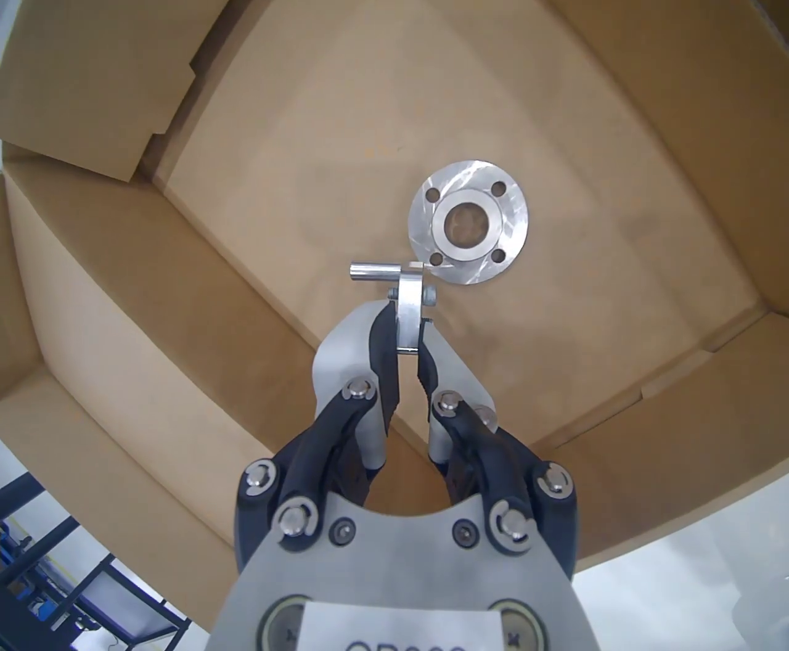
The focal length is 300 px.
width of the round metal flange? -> Just about 5.8 cm.
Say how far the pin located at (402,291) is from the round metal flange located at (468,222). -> I'd say 5.5 cm.
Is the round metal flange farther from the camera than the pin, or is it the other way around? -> The round metal flange is more distant.
